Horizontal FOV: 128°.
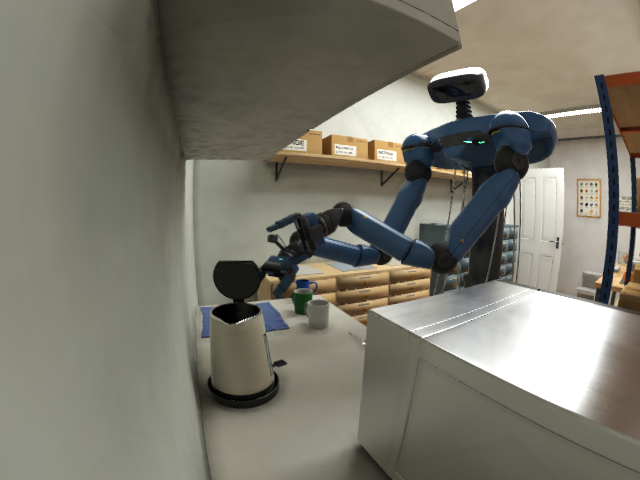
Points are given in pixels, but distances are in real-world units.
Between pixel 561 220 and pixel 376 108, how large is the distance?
9.234 ft

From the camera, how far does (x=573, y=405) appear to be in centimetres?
14.0

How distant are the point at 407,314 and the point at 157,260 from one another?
0.334 m

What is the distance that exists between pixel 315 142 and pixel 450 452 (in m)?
1.857

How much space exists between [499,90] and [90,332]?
3624 mm

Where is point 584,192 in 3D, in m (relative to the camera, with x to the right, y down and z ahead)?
(4.434, -0.796, 3.309)

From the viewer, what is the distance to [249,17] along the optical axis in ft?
0.593

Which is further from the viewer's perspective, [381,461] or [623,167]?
[623,167]

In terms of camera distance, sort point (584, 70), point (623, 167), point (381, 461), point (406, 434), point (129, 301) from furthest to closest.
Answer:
1. point (623, 167)
2. point (584, 70)
3. point (381, 461)
4. point (406, 434)
5. point (129, 301)

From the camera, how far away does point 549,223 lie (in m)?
2.952

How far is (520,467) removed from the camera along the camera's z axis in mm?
162

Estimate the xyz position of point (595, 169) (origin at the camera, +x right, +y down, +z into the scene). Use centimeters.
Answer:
(453.8, -116.1, 306.2)

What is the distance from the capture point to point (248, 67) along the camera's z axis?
0.274m

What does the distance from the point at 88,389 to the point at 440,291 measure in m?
2.645

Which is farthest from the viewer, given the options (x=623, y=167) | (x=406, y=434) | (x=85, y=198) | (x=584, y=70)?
(x=623, y=167)

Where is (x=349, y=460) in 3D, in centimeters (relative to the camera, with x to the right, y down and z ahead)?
(5.3, 39.7, 40.8)

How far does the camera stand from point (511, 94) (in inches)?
98.38

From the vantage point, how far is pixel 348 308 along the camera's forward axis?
1.898 m

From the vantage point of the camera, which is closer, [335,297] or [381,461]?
[381,461]

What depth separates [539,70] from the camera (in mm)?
1813

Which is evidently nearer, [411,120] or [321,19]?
[321,19]

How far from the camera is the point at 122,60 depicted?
108 millimetres

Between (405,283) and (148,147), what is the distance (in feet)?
6.801
